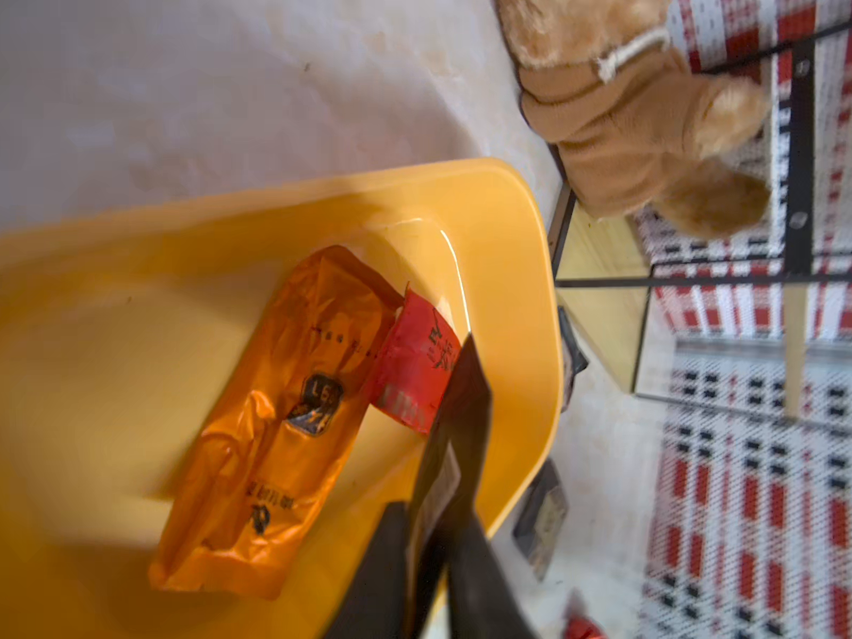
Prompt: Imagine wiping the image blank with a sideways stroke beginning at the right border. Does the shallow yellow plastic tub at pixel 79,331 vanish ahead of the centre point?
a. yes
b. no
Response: b

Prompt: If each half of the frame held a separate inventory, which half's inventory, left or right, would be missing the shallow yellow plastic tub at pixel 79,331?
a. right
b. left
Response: a

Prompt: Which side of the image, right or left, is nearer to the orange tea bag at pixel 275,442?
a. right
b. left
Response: b

